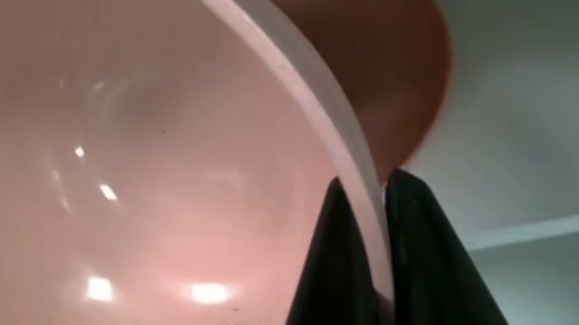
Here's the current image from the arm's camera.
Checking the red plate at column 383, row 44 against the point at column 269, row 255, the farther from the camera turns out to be the red plate at column 383, row 44.
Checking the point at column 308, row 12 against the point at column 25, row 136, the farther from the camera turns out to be the point at column 308, row 12.
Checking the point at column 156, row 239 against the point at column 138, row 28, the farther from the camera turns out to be the point at column 156, row 239.
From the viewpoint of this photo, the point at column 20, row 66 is fifteen centimetres away.
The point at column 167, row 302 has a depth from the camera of sixteen centimetres.
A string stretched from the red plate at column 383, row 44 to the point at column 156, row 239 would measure fifteen centimetres.
